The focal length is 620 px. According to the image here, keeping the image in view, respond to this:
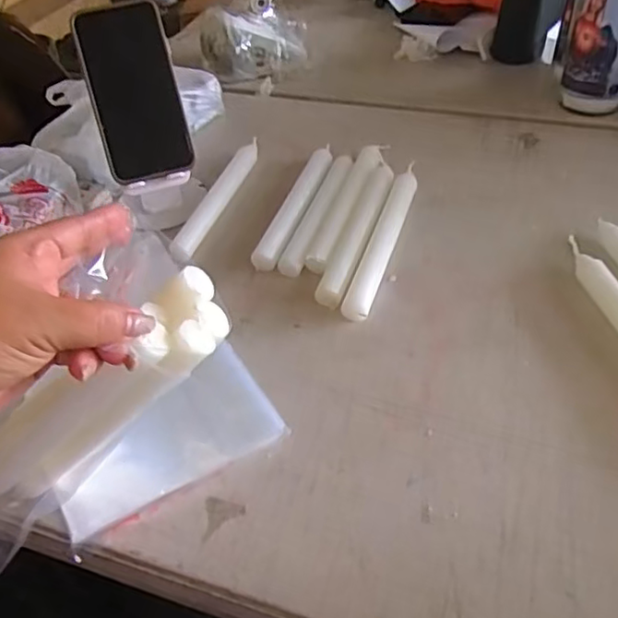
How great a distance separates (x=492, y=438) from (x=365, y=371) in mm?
104

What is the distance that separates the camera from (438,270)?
0.56m

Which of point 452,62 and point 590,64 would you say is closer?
point 590,64

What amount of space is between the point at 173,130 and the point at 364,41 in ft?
1.61

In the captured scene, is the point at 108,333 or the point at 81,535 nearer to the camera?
the point at 108,333

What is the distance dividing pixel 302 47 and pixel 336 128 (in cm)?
22.1

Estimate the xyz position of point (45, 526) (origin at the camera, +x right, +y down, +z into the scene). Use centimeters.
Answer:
(-17.9, 14.8, 41.8)

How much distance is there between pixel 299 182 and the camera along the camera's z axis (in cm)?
64.9

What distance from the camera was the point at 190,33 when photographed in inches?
38.99

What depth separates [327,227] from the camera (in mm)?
586

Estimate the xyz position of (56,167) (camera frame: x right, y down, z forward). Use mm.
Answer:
(-252, -142, 610)

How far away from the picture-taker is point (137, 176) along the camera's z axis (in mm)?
589

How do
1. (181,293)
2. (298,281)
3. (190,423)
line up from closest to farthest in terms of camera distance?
(181,293) → (190,423) → (298,281)

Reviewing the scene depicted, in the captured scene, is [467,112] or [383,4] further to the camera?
[383,4]

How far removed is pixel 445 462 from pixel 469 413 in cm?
4.6

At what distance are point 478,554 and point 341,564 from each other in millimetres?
83

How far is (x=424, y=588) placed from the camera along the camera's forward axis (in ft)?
1.23

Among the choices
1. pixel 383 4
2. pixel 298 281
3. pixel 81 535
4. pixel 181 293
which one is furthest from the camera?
pixel 383 4

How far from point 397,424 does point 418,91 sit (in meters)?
0.55

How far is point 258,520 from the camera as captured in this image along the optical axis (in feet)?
1.34

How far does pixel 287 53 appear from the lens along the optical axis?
0.88m

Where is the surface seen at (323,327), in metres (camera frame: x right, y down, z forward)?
(0.012, 0.016, 0.524)

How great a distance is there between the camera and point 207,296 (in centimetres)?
35.1
